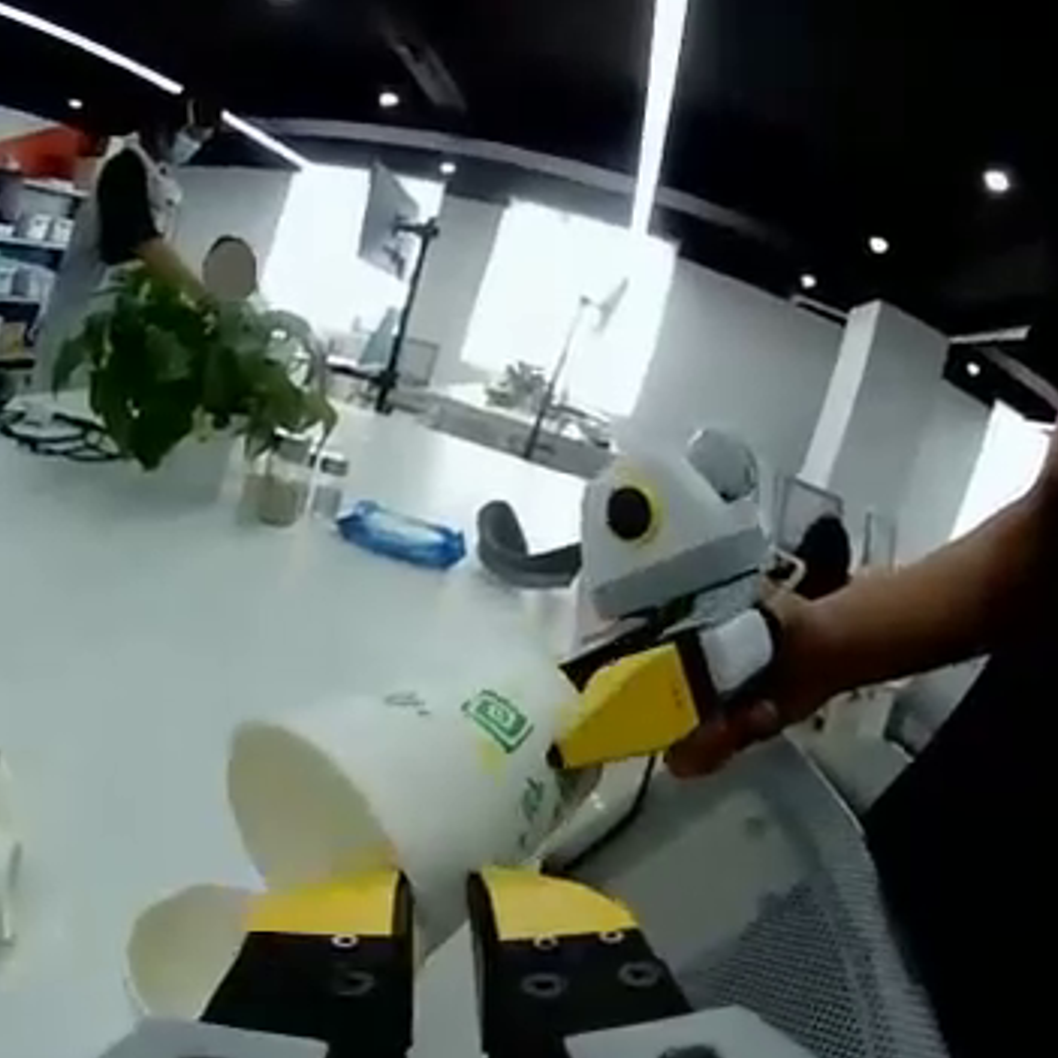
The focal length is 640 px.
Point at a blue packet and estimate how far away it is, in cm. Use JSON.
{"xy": [372, 525], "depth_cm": 87.6}
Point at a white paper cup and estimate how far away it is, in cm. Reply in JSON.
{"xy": [185, 944], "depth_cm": 18.4}
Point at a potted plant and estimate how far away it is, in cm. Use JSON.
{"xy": [185, 372], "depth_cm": 70.0}
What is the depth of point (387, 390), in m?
2.34
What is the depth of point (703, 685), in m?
0.18
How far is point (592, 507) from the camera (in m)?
0.28
